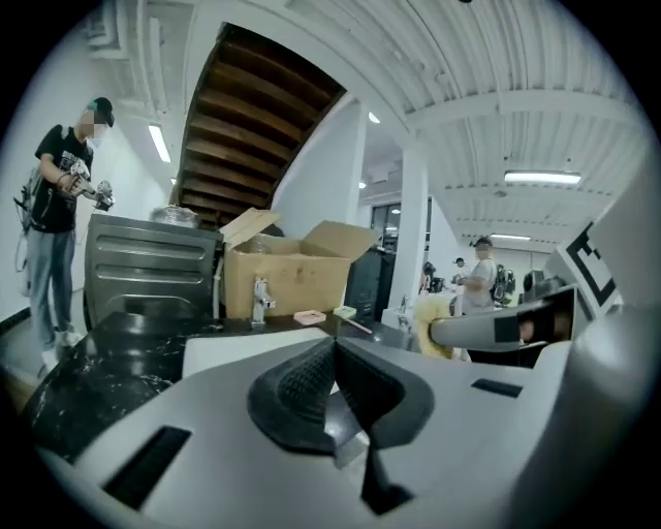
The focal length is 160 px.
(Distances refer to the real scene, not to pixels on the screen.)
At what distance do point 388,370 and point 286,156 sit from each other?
206.1cm

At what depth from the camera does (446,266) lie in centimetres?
344.3

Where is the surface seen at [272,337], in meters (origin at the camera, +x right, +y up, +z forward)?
(-0.194, -0.246, 0.467)

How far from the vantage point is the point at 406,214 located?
1.53 metres

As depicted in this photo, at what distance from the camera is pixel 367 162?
8.597 feet

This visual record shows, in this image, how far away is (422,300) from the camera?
0.14 m

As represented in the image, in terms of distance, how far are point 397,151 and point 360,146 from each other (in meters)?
1.58

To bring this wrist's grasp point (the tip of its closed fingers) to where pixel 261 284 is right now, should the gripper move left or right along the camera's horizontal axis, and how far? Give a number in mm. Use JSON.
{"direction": "left", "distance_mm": 235}

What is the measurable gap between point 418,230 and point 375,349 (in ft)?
5.33

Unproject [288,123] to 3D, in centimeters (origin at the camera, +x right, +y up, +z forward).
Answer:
(-44.9, 148.3, 130.2)

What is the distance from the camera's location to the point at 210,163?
1390 mm

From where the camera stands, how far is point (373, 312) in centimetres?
151.1

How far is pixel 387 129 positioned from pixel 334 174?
0.90 m

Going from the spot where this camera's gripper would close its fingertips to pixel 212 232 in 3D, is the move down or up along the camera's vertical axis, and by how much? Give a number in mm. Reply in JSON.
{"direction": "up", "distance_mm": 168}

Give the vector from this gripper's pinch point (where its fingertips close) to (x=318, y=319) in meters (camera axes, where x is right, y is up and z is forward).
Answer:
(-0.058, -0.176, 0.494)

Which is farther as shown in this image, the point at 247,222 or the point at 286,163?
the point at 286,163

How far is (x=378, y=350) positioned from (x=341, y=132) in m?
1.68

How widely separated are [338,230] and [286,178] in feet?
4.38

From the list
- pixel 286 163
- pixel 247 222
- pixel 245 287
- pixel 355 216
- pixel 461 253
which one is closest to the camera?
pixel 245 287

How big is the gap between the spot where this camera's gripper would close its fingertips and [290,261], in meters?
0.49

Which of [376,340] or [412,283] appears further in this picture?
[412,283]

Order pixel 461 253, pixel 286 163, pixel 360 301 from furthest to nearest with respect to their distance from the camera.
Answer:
pixel 461 253
pixel 286 163
pixel 360 301

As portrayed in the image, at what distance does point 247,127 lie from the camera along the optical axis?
1205 mm

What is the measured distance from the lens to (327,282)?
698 mm

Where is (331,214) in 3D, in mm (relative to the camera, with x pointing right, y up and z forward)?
(0, 373, 1172)

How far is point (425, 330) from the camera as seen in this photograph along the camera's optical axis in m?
0.13
